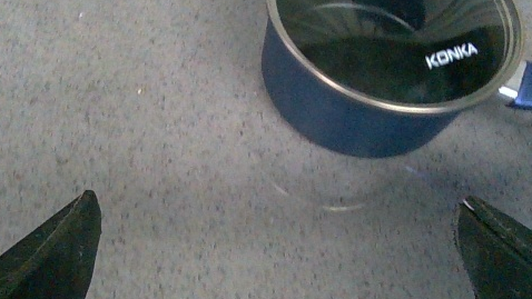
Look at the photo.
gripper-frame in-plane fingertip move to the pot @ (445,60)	13.2cm right, then 4.4cm down.
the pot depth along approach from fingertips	19.3cm.
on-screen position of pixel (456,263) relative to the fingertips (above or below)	Below.
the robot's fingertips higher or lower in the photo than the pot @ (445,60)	Lower.
